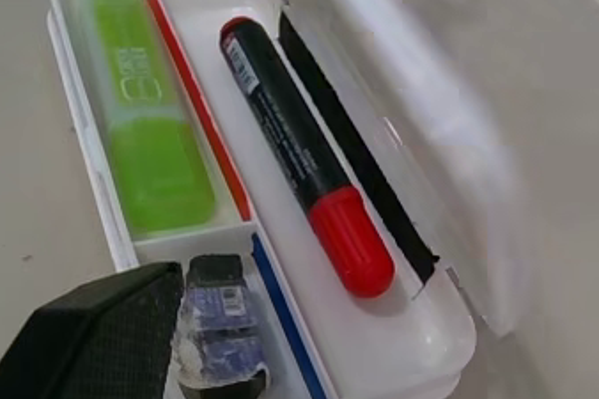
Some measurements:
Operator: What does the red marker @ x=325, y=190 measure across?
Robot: Just about 0.7 in.
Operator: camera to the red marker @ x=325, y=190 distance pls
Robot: 8.8 in, roughly.
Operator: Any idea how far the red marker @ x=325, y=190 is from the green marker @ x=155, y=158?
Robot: Around 2.1 in.
